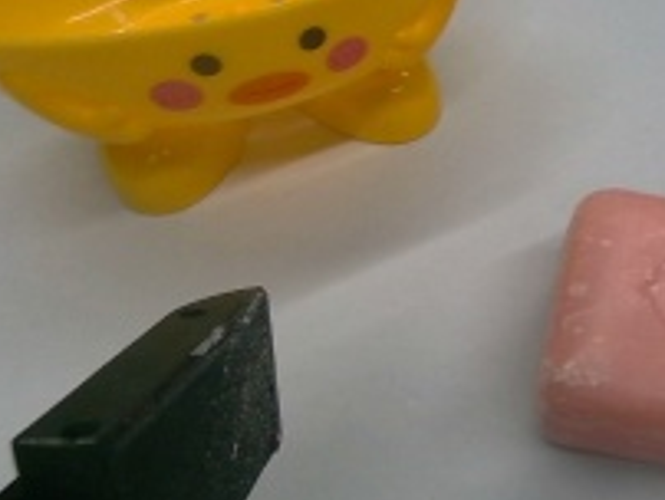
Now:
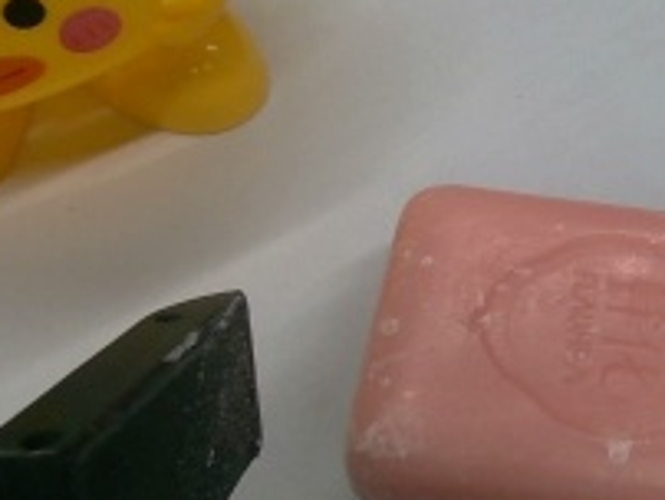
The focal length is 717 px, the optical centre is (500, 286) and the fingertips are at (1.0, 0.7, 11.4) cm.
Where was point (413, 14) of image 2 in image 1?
[557, 58]
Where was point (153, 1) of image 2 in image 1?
[391, 35]
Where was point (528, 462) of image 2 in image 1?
out of view
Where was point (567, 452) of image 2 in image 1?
out of view
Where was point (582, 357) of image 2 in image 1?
out of view
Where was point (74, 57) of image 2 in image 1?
[330, 74]
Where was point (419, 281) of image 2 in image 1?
[600, 257]
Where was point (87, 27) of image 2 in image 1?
[346, 52]
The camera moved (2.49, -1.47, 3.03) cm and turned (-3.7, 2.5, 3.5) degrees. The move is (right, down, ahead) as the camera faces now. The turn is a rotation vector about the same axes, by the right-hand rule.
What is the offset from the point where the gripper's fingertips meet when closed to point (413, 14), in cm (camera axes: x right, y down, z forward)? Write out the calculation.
Match in image 1: (557, 58)
Lens distortion: small
Corrected for the turn = (557, 58) rotated by (3.7, -2.5, -3.5) degrees = (511, 4)
Parallax in x = 511 - 413 = 98 px
Pixels from centre = 511 - 500 = 11 px
Depth = (focal length * move right - pixels from centre * move ahead) / parallax = (717 * 2.49 - 11 * 3.03) / 98 = (1785.33 - 33.33) / 98 = 1752 / 98 = 17.9 cm
Right of the camera = (x - centre x) * depth / focal length = (413 - 500) * 17.9 / 717 = -2.2 cm
Down from the camera = (y - centre y) * depth / focal length = (14 - 286) * 17.9 / 717 = -6.8 cm
Offset = (right, down, depth) - fingertips = (-2.2, -6.8, 17.9) - (1.0, 0.7, 11.4) = (-3.2, -7.5, 6.5) cm
Would the fingertips close on that exact spot? no
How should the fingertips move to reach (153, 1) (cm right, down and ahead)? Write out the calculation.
Match in image 1: (391, 35)
Lens distortion: small
Corrected for the turn = (391, 35) rotated by (3.7, -2.5, -3.5) degrees = (338, -12)
Parallax in x = 338 - 153 = 185 px
Pixels from centre = 338 - 500 = -162 px
Depth = (focal length * move right - pixels from centre * move ahead) / parallax = (717 * 2.49 - (-162) * 3.03) / 185 = (1785.33 - (-490.86)) / 185 = 2276.19 / 185 = 12.3 cm
Right of the camera = (x - centre x) * depth / focal length = (153 - 500) * 12.3 / 717 = -6.0 cm
Down from the camera = (y - centre y) * depth / focal length = (1 - 286) * 12.3 / 717 = -4.9 cm
Offset = (right, down, depth) - fingertips = (-6.0, -4.9, 12.3) - (1.0, 0.7, 11.4) = (-7.0, -5.6, 0.9) cm
Would the fingertips close on that exact spot? no
